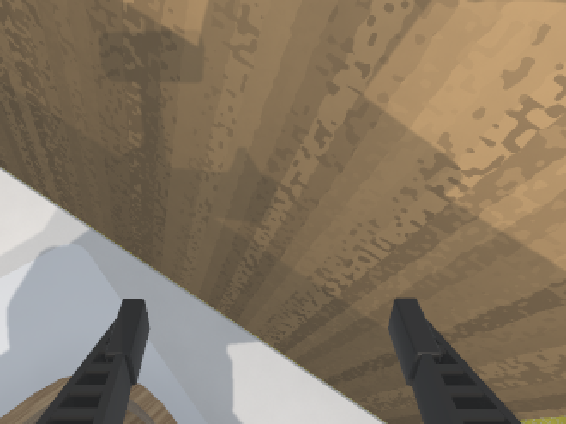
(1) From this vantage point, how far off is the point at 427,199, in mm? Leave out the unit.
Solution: 549
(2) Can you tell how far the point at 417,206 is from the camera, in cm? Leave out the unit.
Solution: 56.5
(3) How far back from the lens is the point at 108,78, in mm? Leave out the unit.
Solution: 671
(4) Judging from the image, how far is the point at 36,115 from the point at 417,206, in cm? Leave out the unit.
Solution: 75.0
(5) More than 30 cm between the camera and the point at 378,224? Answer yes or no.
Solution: Yes.
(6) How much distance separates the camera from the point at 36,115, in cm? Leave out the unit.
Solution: 87.8
